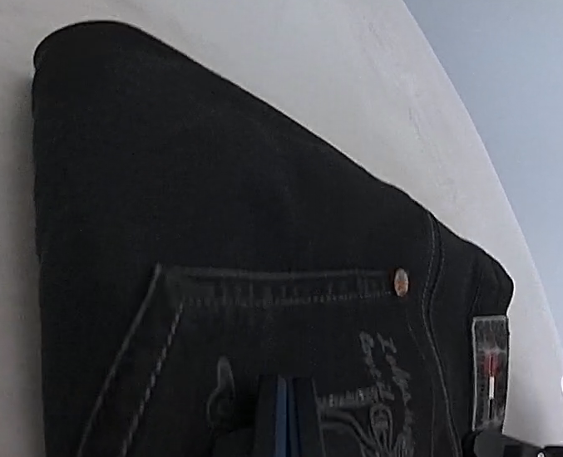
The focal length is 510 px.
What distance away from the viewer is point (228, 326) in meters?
0.127

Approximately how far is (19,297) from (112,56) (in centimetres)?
7.6

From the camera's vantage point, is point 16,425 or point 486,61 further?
point 486,61

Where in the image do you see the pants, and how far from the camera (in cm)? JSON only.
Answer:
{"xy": [249, 215], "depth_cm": 15.0}

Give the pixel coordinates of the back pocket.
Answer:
(282, 340)

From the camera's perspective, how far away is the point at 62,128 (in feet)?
0.424

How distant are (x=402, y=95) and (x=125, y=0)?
11.71 inches

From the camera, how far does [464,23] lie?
1787mm

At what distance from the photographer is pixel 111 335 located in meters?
0.108

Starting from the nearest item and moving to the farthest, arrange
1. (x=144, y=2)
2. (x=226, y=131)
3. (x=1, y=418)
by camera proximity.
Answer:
(x=1, y=418) < (x=226, y=131) < (x=144, y=2)

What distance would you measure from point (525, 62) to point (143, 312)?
1.795 m

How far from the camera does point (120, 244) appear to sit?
0.119 metres

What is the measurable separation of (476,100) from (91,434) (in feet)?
5.917

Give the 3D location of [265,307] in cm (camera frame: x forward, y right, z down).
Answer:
(13.8, -0.4, 2.1)

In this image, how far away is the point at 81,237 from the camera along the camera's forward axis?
116 millimetres

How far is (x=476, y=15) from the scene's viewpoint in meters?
1.758

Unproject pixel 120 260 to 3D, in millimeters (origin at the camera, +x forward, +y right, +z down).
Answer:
(117, -38, 7)

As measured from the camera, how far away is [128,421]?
0.328 feet

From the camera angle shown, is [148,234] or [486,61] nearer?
[148,234]
